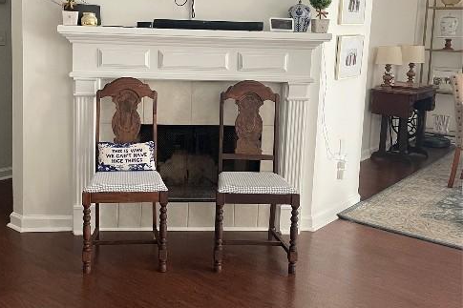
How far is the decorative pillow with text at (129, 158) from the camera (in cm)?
338.1
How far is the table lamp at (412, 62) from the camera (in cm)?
591.4
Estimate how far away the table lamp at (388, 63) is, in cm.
577.3
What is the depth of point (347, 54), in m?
4.012
